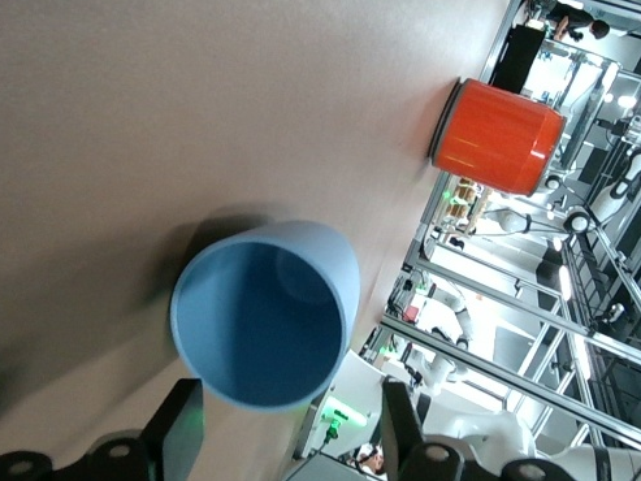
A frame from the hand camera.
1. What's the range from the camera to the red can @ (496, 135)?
I'd estimate 911 millimetres.
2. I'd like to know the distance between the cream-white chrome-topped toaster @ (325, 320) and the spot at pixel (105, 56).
No cream-white chrome-topped toaster in view, so I can't say.
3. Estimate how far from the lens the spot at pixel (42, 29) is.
The camera is 108 millimetres from the spot at pixel (42, 29).
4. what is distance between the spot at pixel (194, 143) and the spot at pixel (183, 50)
Best guess: 37 millimetres.
